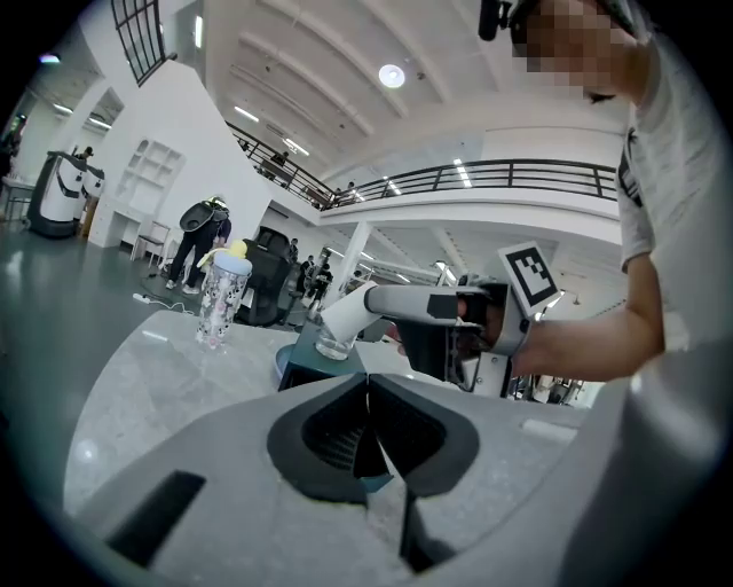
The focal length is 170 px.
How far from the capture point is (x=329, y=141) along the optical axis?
4.758 m

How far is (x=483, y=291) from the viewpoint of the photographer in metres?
0.131

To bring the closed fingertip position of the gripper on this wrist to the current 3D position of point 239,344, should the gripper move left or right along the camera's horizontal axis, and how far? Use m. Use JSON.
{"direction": "left", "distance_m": 0.336}

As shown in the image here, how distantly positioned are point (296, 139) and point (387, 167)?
3372 millimetres

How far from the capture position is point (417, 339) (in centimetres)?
17.1

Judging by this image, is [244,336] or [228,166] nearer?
[244,336]

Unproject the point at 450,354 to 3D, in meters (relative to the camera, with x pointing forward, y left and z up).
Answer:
(0.152, -0.081, -0.063)

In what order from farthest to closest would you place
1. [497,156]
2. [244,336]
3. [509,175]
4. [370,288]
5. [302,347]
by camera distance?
1. [497,156]
2. [509,175]
3. [244,336]
4. [302,347]
5. [370,288]

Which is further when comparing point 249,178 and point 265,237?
point 249,178

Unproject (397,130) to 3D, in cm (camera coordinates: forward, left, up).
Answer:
(361.8, -84.0, 430.1)

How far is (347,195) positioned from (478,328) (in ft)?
17.961

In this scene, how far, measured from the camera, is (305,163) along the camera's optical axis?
4.873m

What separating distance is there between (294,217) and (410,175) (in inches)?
146.68

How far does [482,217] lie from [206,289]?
8.480ft

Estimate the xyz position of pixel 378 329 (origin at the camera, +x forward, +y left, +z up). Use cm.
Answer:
(222.9, -15.5, -52.2)

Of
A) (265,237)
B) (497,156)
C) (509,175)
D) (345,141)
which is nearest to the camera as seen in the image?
(265,237)

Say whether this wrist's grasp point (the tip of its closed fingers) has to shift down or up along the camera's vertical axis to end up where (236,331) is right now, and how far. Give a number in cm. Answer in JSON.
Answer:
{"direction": "down", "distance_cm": 6.8}

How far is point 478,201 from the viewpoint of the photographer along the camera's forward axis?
6.365 feet

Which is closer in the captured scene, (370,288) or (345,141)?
(370,288)

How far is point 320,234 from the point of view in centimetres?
574.3

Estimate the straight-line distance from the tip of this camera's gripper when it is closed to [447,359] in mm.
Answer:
87

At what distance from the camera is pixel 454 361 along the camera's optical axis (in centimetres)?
15.0

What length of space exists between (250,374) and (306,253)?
5.950m

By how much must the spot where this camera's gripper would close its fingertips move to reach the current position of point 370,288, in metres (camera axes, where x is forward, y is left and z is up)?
(0.048, 0.004, 0.055)

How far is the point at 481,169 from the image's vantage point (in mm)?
2241

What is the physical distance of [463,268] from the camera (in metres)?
4.069

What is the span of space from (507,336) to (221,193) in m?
3.997
